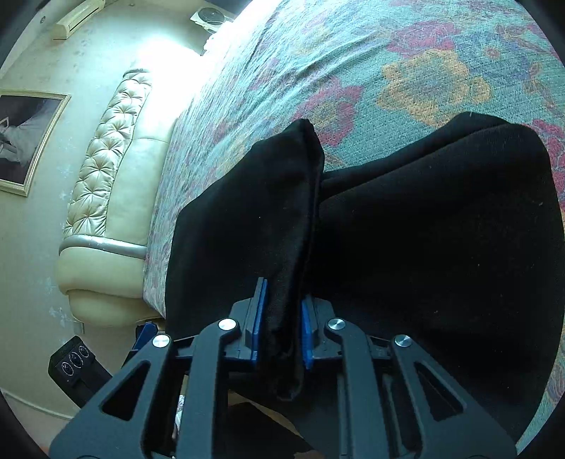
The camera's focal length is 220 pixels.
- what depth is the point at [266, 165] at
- ~5.4 inches.
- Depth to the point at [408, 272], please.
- ~3.8 inches.
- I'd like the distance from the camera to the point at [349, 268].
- ~4.9 inches.
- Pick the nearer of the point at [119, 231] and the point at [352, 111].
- The point at [352, 111].
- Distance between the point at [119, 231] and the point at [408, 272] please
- ~49.1 inches.
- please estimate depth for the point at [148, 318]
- ~39.6 inches.
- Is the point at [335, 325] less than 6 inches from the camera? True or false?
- True.
